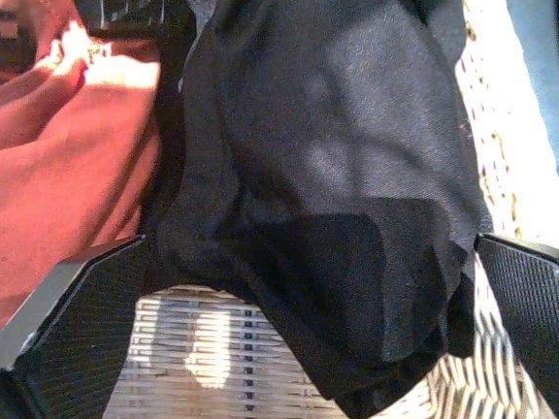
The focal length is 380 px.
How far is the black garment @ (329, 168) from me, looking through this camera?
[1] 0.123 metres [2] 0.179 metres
1
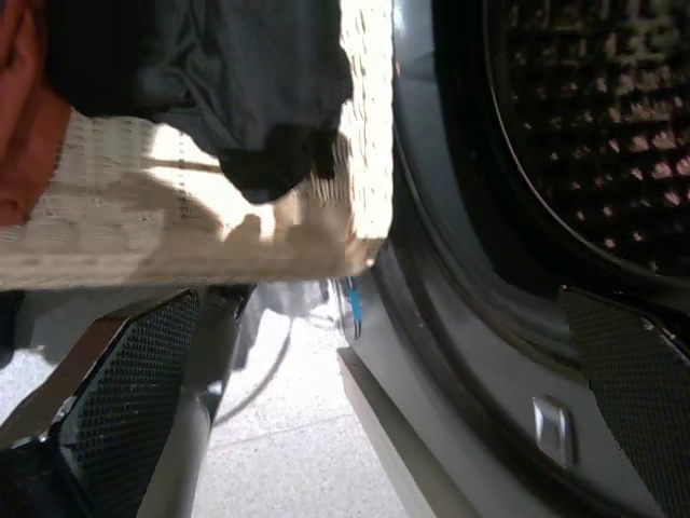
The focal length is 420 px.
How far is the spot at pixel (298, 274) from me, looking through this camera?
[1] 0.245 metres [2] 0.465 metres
1
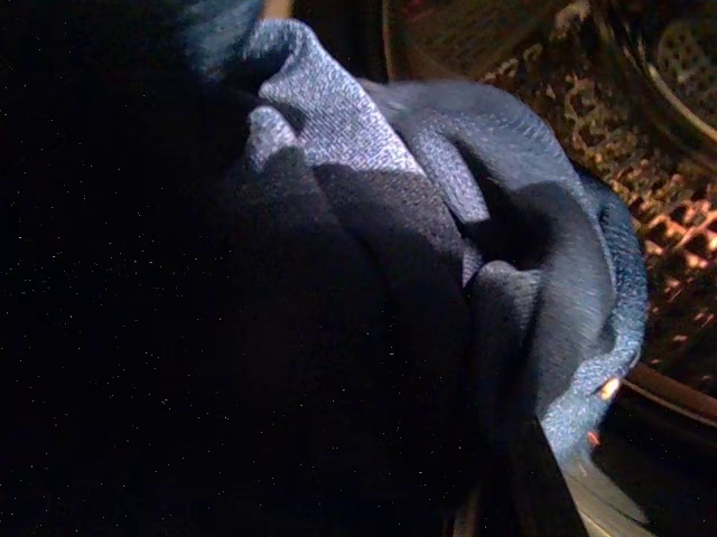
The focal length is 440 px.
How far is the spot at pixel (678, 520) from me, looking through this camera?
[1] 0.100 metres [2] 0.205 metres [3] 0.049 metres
2
